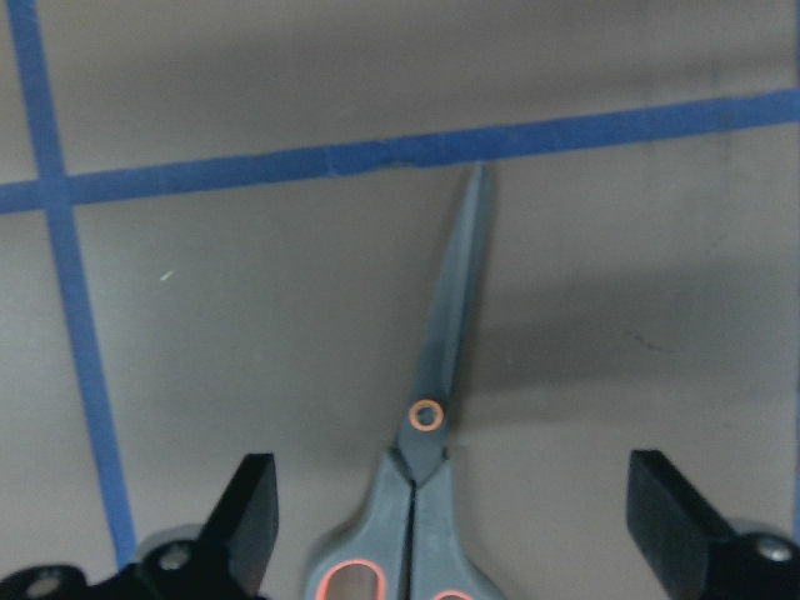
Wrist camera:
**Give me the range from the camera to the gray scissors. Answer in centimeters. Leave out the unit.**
20.1

